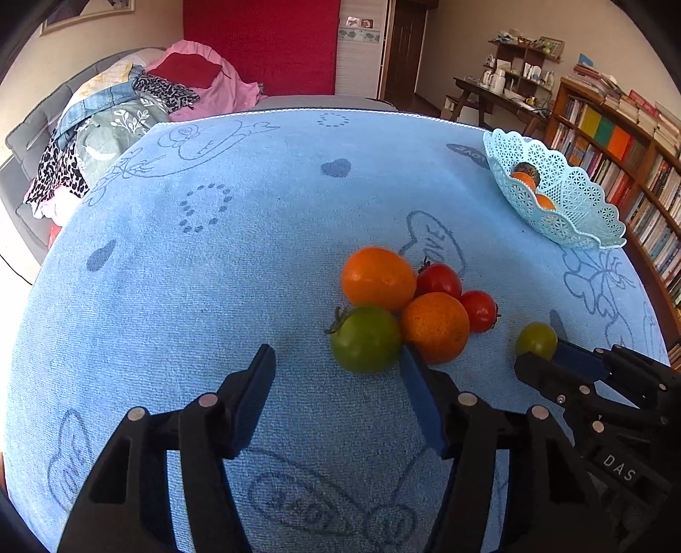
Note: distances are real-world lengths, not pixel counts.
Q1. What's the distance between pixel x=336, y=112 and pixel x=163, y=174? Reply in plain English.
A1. Pixel x=336, y=112 and pixel x=163, y=174 are 29.7 centimeters apart.

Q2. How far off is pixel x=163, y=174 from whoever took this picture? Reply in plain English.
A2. The photo places pixel x=163, y=174 at a depth of 22.7 centimeters.

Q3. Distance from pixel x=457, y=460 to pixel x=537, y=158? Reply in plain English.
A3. Measured point to point, pixel x=537, y=158 and pixel x=457, y=460 are 41.1 centimeters apart.

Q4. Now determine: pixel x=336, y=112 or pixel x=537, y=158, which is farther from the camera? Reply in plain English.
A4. Checking pixel x=336, y=112 against pixel x=537, y=158, the farther from the camera turns out to be pixel x=336, y=112.

